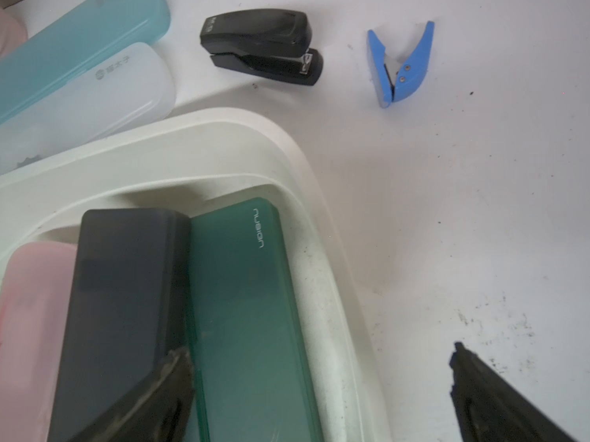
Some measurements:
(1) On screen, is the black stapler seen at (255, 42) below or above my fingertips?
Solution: above
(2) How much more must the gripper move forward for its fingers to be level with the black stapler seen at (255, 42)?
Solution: 18.1 centimetres
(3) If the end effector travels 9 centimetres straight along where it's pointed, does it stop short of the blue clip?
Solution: yes
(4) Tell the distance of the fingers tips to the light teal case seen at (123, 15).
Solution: 36.0 centimetres
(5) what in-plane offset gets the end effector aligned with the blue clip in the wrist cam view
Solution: 6.0 centimetres right, 8.3 centimetres up
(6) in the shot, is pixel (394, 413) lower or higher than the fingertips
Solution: lower
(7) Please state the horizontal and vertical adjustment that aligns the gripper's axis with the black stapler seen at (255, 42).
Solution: 5.0 centimetres left, 10.7 centimetres up
